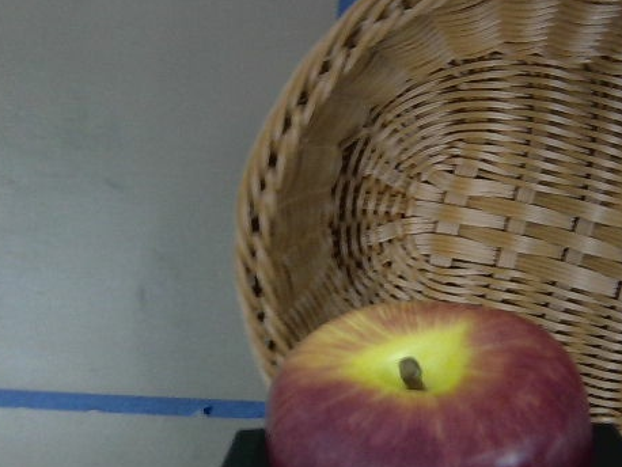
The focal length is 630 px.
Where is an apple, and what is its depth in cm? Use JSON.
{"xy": [429, 421], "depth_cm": 12.2}
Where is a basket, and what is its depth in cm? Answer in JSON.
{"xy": [546, 129], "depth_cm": 31.0}
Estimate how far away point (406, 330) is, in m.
0.147
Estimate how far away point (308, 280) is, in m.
0.289
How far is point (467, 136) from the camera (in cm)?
30.7
